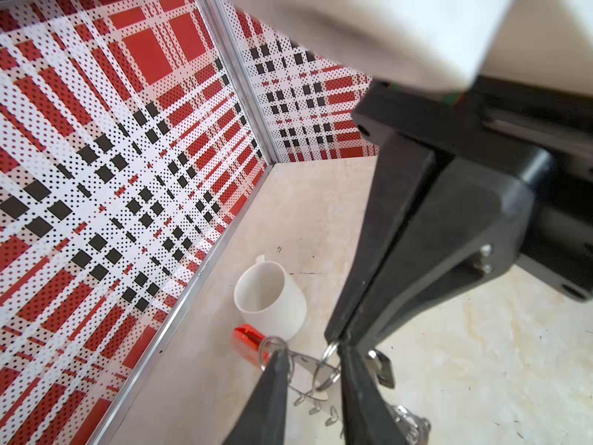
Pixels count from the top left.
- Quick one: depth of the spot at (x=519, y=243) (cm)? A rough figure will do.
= 8
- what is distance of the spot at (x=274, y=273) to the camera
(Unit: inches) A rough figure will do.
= 15
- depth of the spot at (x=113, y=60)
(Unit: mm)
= 426
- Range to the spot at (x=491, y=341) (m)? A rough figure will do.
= 0.30
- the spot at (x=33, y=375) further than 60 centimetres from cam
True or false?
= False.
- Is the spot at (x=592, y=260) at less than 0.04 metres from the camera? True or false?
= False.
